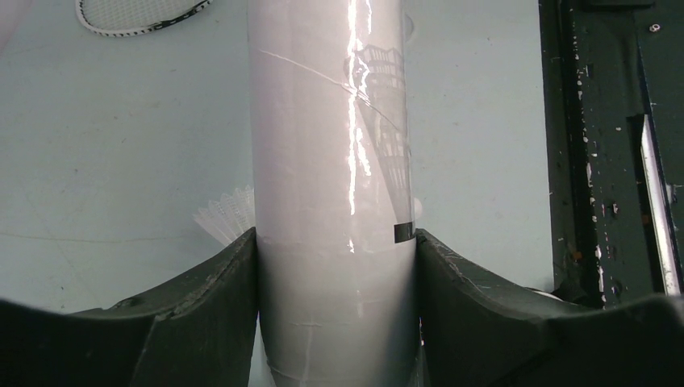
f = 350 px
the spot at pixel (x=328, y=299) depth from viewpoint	4.3 in
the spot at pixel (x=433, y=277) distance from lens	4.4 in
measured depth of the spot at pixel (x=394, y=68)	4.6 in
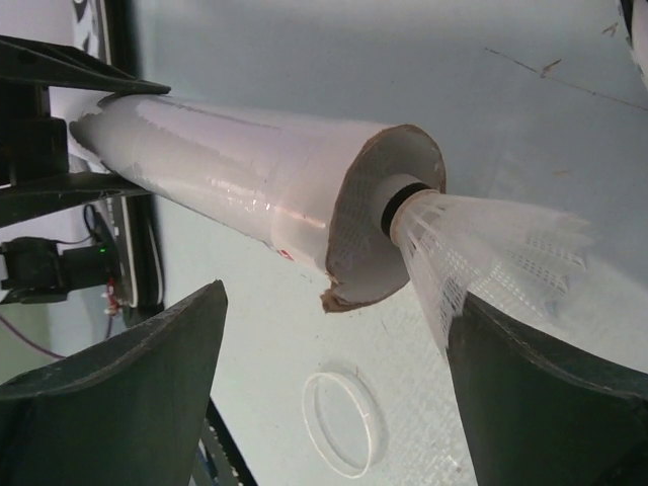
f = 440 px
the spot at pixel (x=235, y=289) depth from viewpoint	14.5 in
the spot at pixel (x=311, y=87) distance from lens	10.0 in
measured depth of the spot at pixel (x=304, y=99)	10.2 in
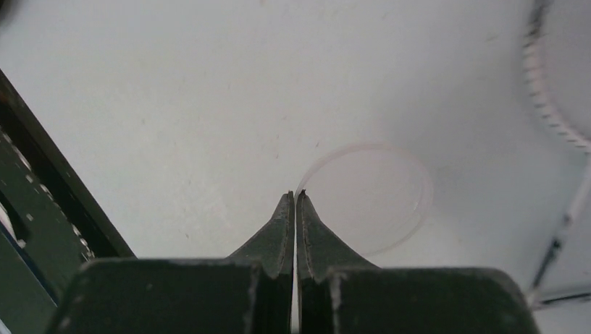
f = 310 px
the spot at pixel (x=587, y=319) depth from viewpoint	11.1 in
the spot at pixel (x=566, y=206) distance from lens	10.9 in
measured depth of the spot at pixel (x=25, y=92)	12.1 in
